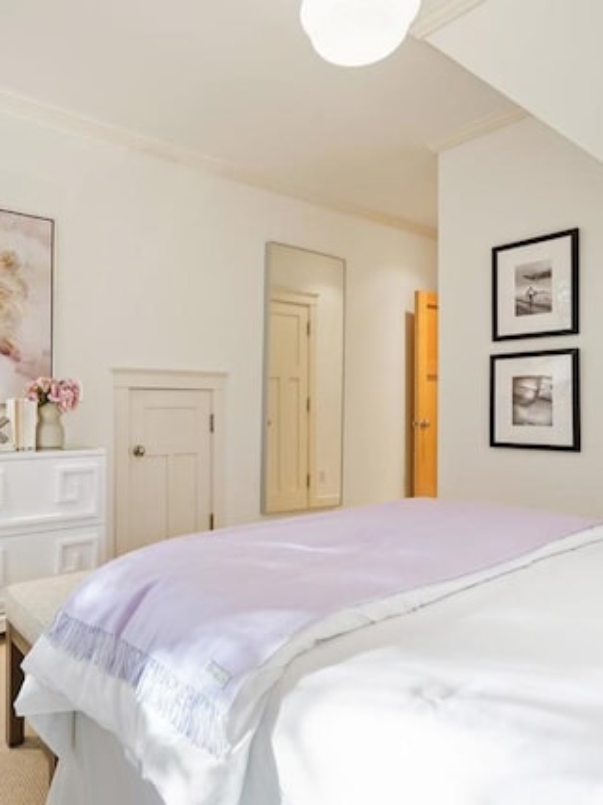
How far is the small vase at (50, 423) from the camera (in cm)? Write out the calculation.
Opposite edges: (50, 402), (50, 450)
Real size ≈ 23.4 cm
Apparent size = 450 − 402 = 48 px
Focal length ≈ 550 px
Depth = focal length × real size / apparent size = 550 × 23.4 / 48 = 268.1 cm
